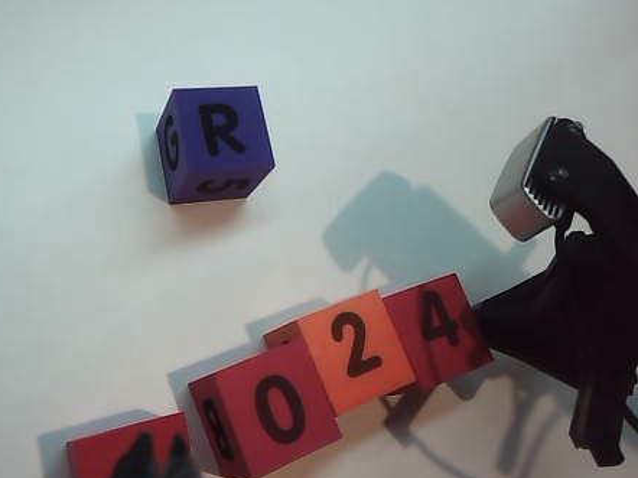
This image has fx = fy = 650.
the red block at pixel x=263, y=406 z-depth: 31.0cm
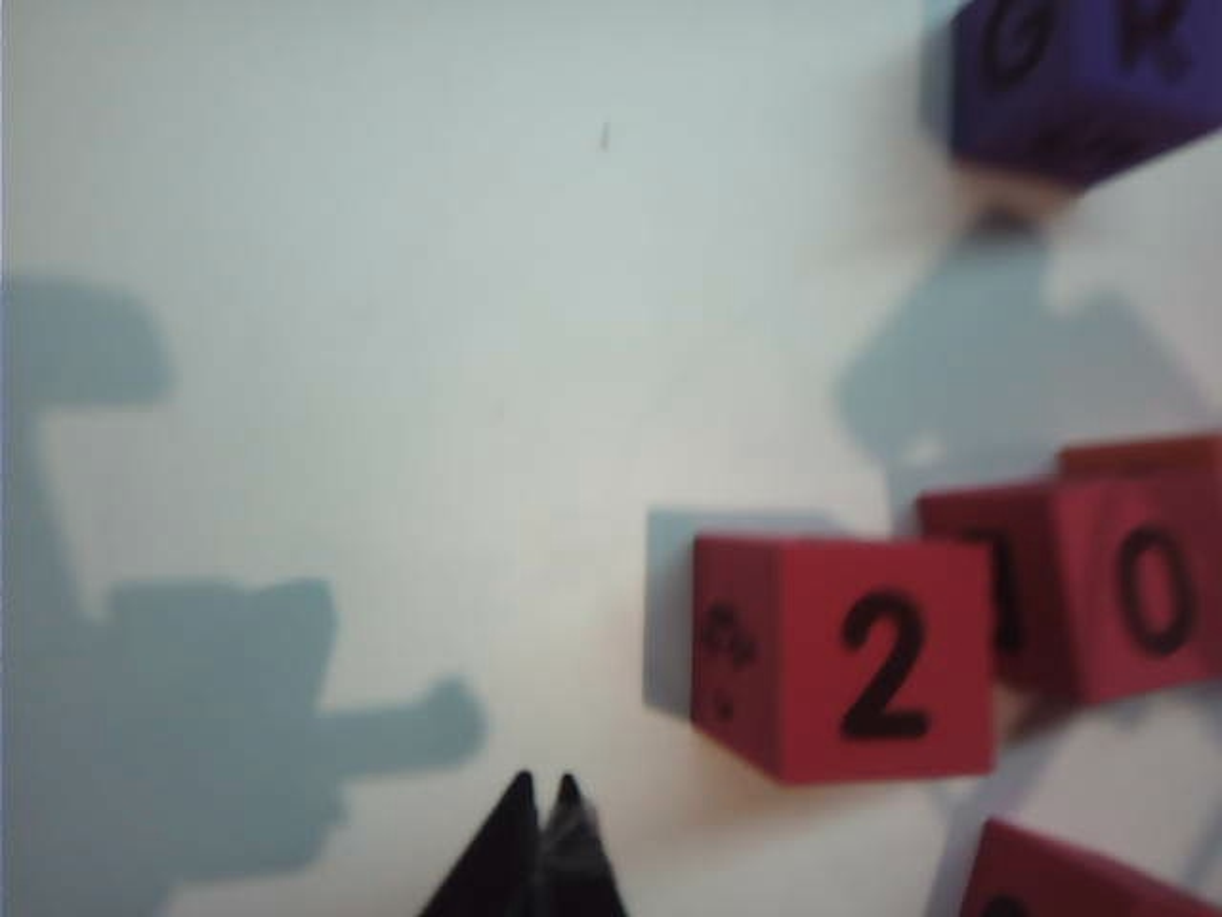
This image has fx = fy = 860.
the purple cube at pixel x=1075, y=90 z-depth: 21.5cm
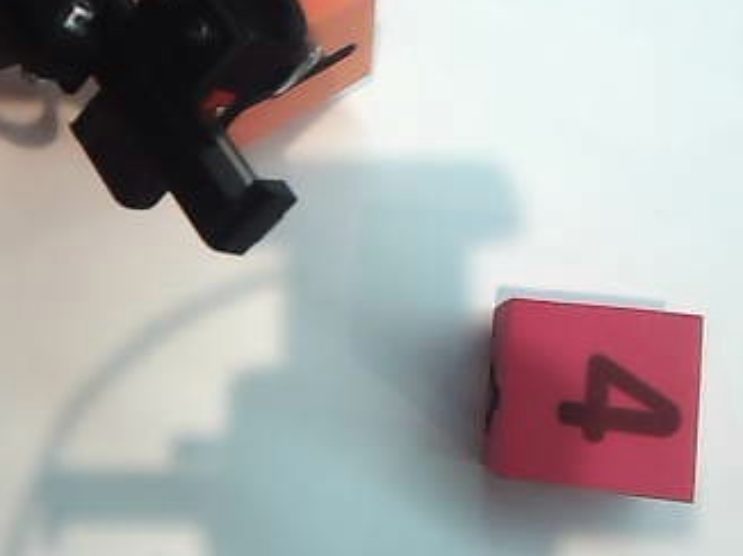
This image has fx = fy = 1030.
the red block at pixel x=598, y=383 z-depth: 27.9cm
